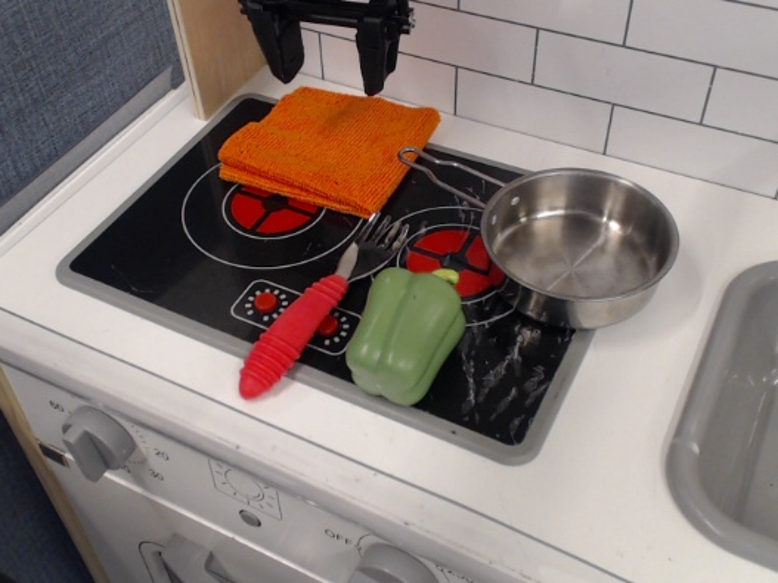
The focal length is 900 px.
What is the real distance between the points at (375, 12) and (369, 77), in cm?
3.9
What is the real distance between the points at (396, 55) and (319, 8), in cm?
5.2
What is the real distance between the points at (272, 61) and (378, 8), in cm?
7.9
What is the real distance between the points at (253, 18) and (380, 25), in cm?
7.7
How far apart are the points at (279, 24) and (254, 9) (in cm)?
1.8
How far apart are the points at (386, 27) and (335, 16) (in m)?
0.031
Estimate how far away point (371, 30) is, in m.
0.476
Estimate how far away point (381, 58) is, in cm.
48.8
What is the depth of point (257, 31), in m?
0.506
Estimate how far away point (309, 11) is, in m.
0.494
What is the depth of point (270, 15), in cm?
49.6
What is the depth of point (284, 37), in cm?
51.6
